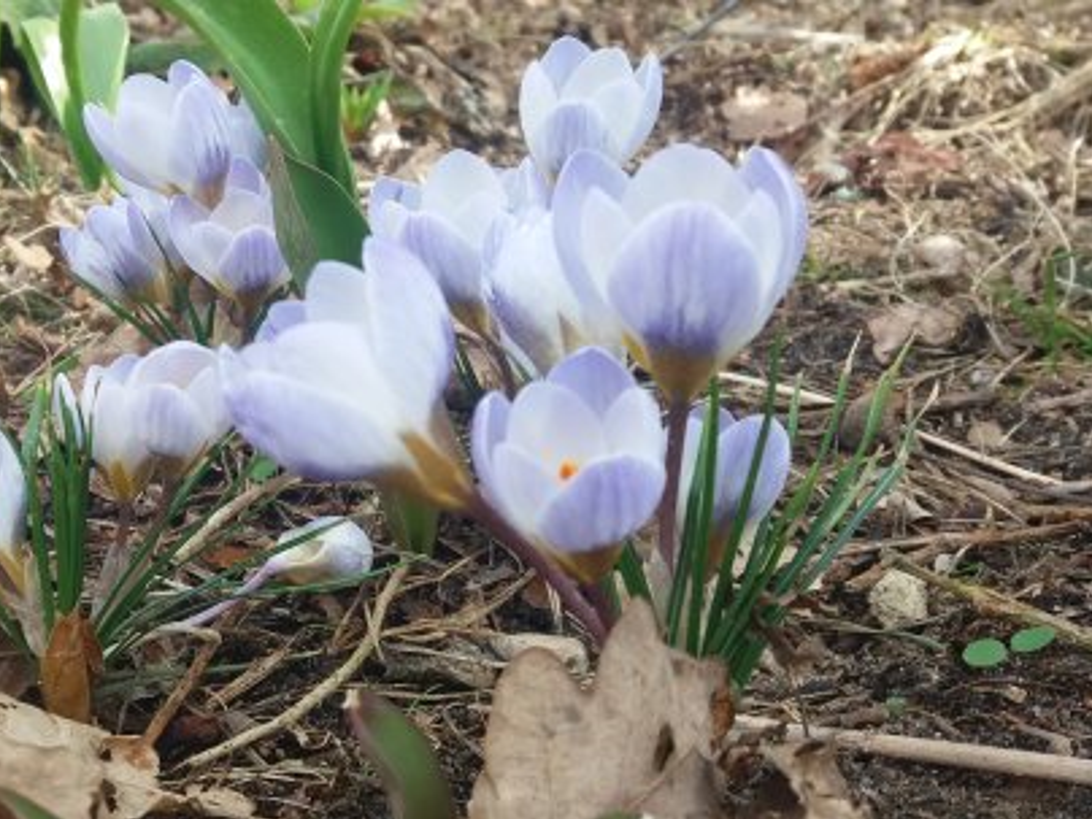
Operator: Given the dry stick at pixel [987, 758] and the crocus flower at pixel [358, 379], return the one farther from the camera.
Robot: Between the dry stick at pixel [987, 758] and the crocus flower at pixel [358, 379], the object deeper in the scene is the dry stick.
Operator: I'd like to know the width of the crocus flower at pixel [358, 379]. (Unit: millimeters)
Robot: The crocus flower at pixel [358, 379] has a width of 40 millimeters.
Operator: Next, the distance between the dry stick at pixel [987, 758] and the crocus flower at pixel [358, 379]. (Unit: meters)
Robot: Straight-line distance, the dry stick at pixel [987, 758] to the crocus flower at pixel [358, 379]: 0.177 meters.
